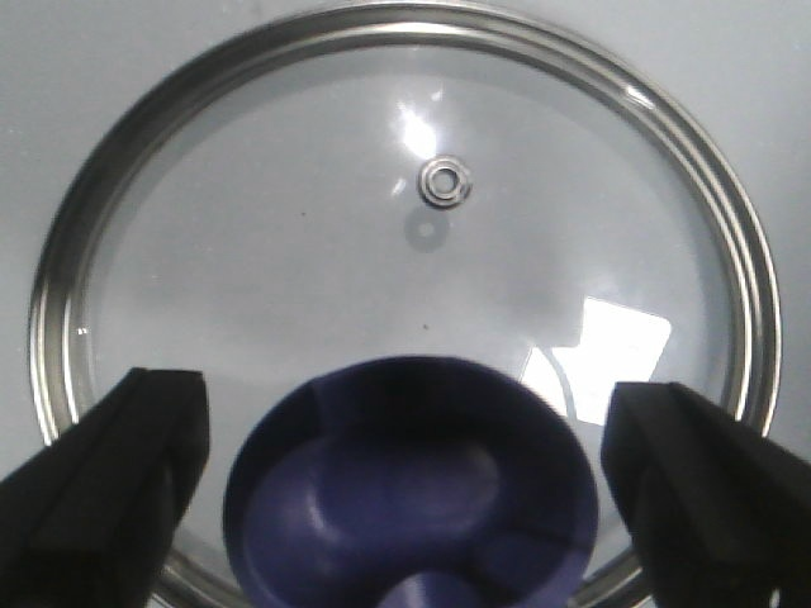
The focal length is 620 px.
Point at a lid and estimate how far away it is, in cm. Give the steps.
Location: (364, 183)
Opposite edges: (33, 305), (775, 303)
Apparent span = √((775 - 33)² + (305 - 303)²) = 742 px
Physical span ≈ 17.0 cm
Depth = focal length · physical span / apparent span = 620 · 17.0 / 742 = 14.2 cm
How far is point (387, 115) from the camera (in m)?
0.139
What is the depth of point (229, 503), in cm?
10.2
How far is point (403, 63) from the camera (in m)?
0.136
